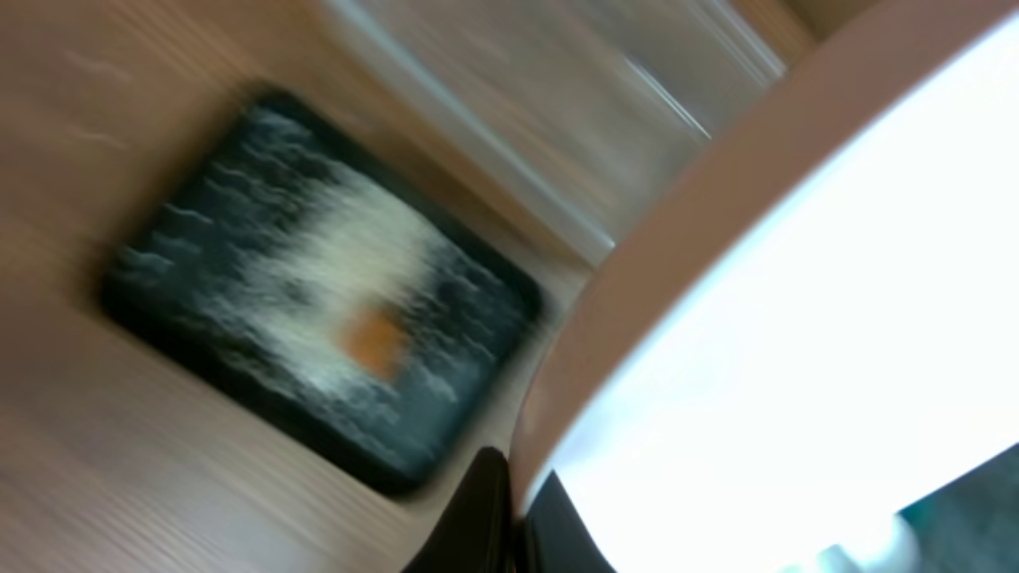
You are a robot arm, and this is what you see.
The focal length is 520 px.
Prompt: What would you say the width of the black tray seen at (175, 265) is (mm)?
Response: The width of the black tray seen at (175, 265) is 267 mm.

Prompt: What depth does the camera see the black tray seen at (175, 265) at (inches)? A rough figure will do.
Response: Looking through the camera, the black tray seen at (175, 265) is about 14 in away.

